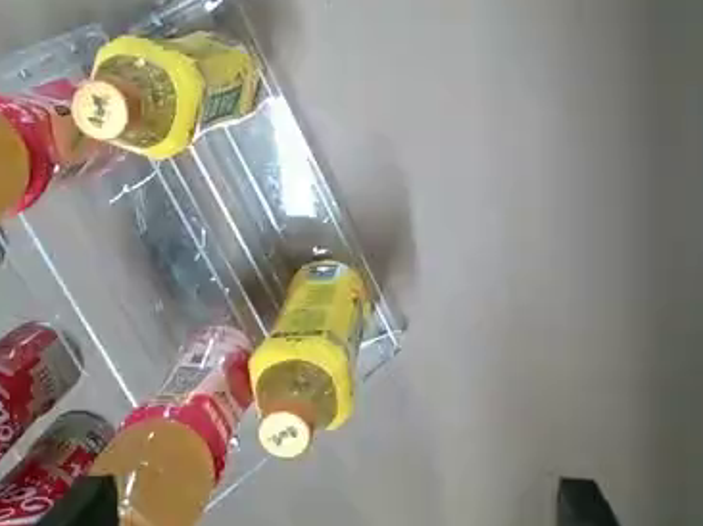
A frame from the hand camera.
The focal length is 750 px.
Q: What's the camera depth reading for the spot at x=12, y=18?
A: 58 cm
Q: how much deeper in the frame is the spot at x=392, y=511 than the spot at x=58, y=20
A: 11 cm
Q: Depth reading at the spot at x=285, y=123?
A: 58 cm
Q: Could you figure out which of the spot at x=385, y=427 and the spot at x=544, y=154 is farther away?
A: The spot at x=385, y=427
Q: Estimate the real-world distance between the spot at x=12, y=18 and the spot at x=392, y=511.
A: 52 cm
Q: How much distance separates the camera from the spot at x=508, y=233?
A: 58 cm
